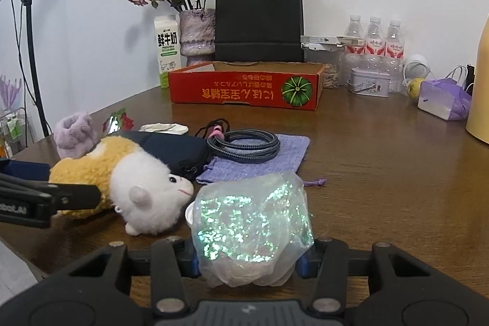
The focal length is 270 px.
Hey, quick question: would the glittery translucent bag near (252, 230) be narrow enough for the gripper if the fingers open to 0.06 metres? Return JSON.

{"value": true}

Would getting the plush toy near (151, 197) to the red box near (285, 84) involve moving it closer to the camera or farther from the camera? Return JSON.

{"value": "farther"}

When the red box near (285, 84) is moved to the plush toy, does it go right or left in the photo? Return JSON.

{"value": "left"}

Which way in the image, up or down, should the robot move the glittery translucent bag near (252, 230) to put it at the red box near (285, 84)? Return JSON.

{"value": "up"}

Someone wants to drag the glittery translucent bag near (252, 230) to the plush toy. Do they drag it right or left in the picture? Return JSON.

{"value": "left"}

To get to the red box near (285, 84), what vertical direction in the photo does the plush toy need to move in? Return JSON.

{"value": "up"}

Compared with the glittery translucent bag near (252, 230), is the red box near (285, 84) farther from the camera or closer to it? Return JSON.

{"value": "farther"}

